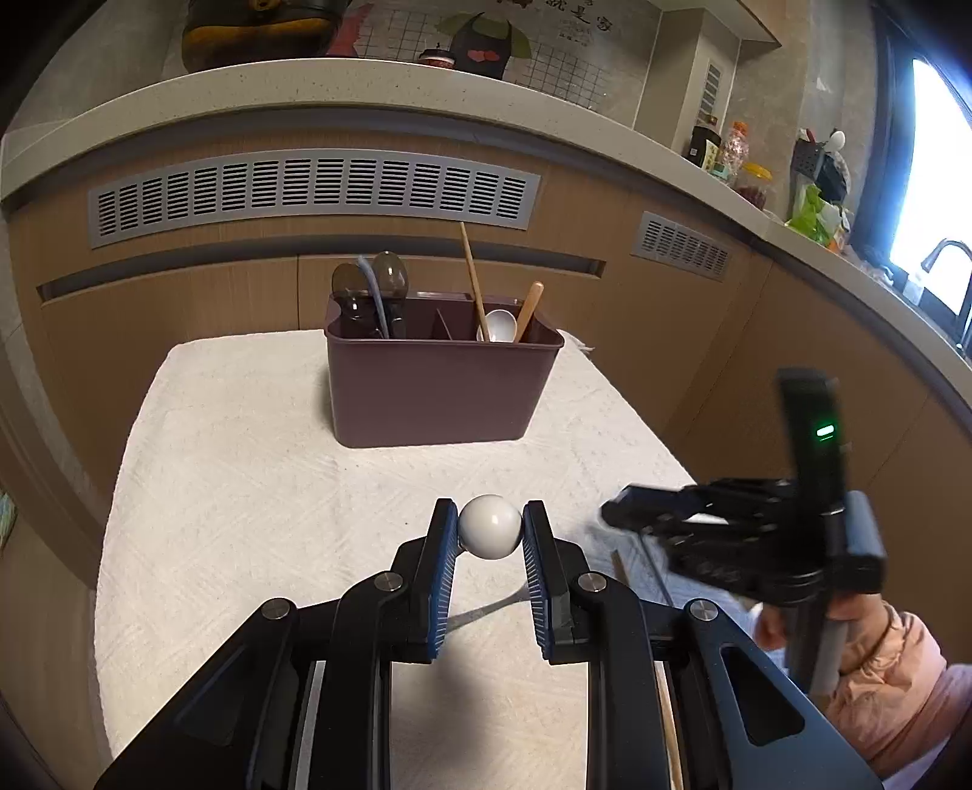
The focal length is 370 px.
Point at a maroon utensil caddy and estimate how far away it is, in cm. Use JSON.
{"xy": [437, 388], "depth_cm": 28.6}
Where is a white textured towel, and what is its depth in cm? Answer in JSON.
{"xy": [241, 503], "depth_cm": 23.1}
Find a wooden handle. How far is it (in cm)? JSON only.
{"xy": [534, 291], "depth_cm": 34.0}
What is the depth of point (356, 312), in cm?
28.5
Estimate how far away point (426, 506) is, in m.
0.28
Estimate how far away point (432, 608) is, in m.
0.07
